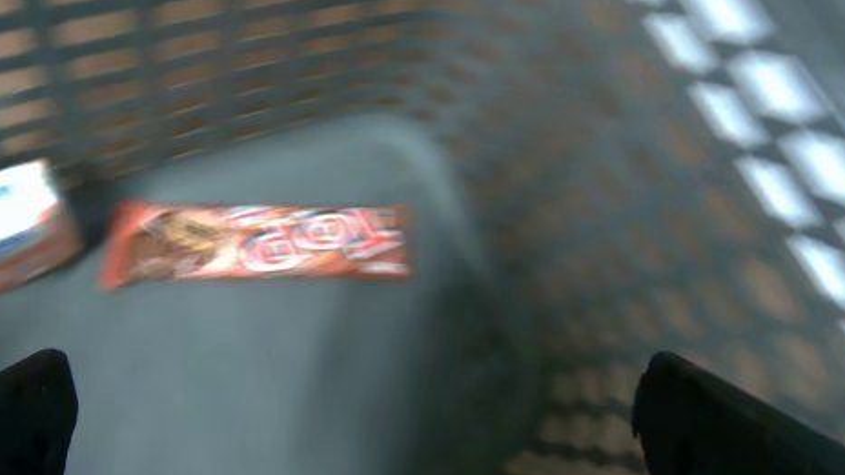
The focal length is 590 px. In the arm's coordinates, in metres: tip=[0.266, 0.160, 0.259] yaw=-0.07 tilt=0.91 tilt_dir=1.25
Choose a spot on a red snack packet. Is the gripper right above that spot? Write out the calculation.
Red snack packet: pixel (172, 241)
Spot straight below the gripper: (204, 420)
Offset right in the image ≈ -0.028 m
Offset up in the image ≈ 0.091 m
Image right, in the arm's axes = (cos(yaw), sin(yaw)) = (cos(-0.07), sin(-0.07)) = (0.998, -0.070)
Image up, in the arm's axes = (-sin(yaw), cos(yaw)) = (0.070, 0.998)
Move = offset right × image right + offset up × image up = -0.028 × (0.998, -0.070) + 0.091 × (0.070, 0.998) = (-0.022, 0.093) m
New position = tip + move = (0.266, 0.160) + (-0.022, 0.093) = (0.244, 0.253) m
Length of the move = √((-0.022)² + 0.093²) = 0.096 m
Lined up (within 0.02 m)? 0.096 ≥ 0.02, so no
